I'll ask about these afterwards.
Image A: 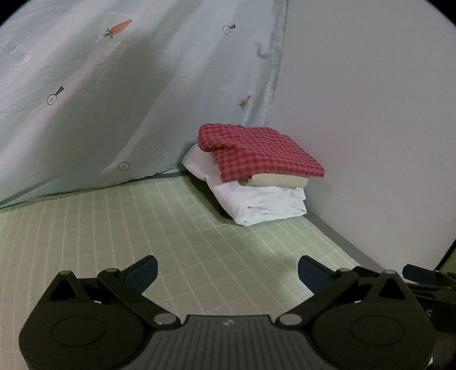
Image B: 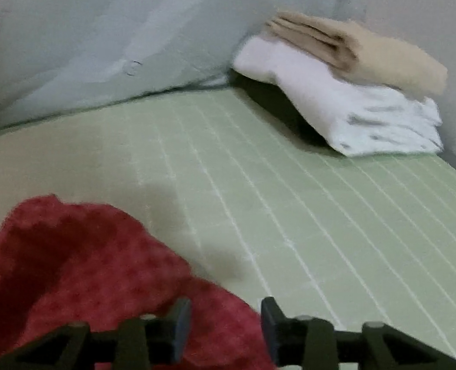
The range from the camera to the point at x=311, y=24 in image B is 378 mm.
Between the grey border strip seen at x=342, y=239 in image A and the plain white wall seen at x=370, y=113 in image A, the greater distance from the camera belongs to the grey border strip.
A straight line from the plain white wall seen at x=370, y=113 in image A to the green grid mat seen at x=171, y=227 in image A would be 556 mm long.
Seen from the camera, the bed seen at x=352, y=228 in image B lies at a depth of 297 mm.
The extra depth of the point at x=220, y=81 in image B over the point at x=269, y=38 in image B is 99 mm.
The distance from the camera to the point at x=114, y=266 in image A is 335 mm.
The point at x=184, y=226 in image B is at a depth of 297 mm.
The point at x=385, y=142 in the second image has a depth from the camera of 398 mm.
